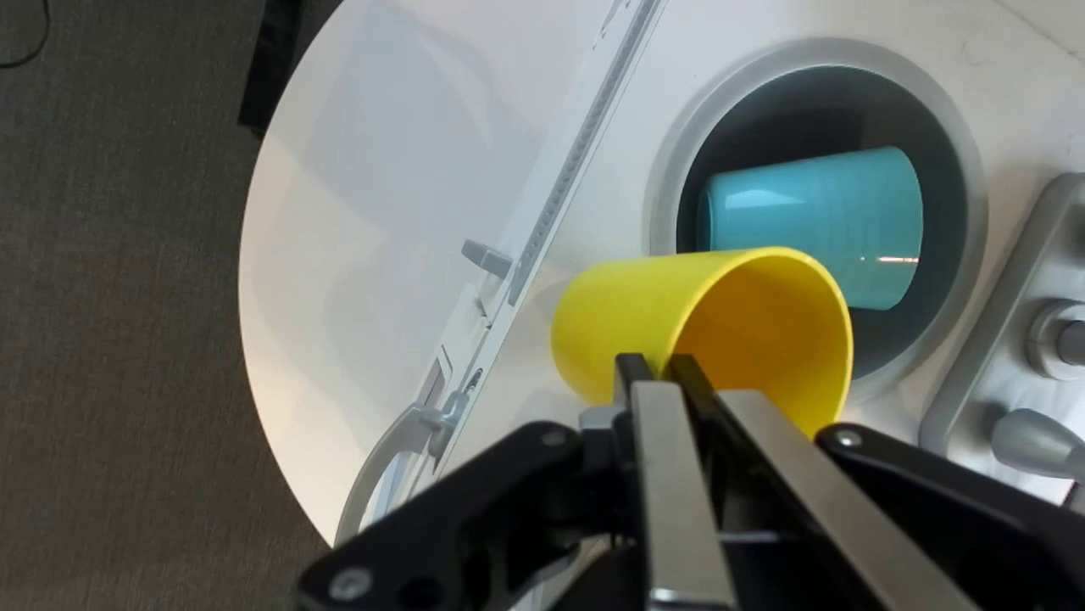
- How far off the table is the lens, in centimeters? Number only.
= 67.7
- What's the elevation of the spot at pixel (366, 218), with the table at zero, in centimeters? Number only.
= 0.0
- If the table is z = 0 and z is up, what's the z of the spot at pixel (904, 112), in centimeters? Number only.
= 40.0
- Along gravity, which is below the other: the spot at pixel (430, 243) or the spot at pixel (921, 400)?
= spot at pixel (430, 243)
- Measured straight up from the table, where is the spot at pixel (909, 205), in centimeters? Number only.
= 42.4
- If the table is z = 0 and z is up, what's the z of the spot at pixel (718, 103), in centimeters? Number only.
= 41.6
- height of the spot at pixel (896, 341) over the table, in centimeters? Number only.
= 40.6
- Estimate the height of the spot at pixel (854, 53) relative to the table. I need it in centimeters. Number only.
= 41.0
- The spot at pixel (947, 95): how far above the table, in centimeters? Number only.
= 40.6
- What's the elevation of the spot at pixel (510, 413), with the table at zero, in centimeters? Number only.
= 41.9
